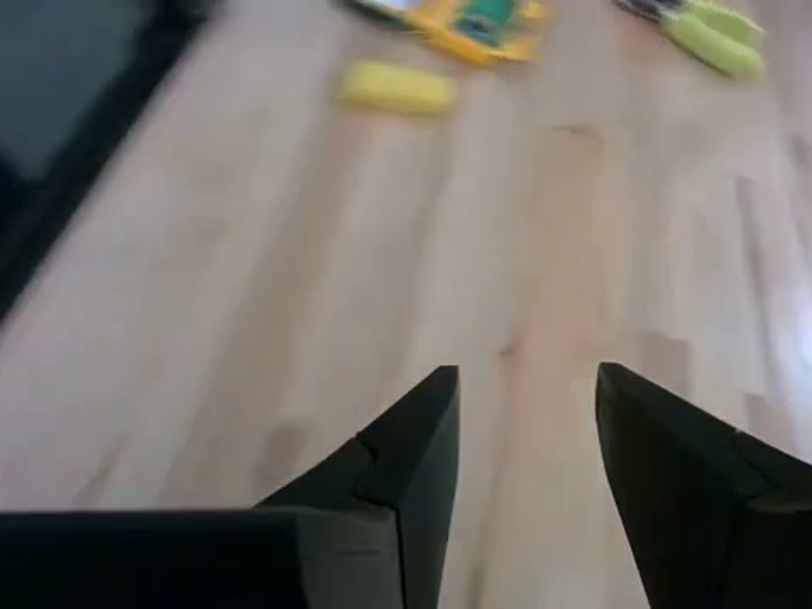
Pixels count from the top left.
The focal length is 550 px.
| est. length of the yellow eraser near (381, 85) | 2.3 inches |
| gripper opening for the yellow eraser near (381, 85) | 0.9 inches |
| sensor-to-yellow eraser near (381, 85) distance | 11.2 inches |
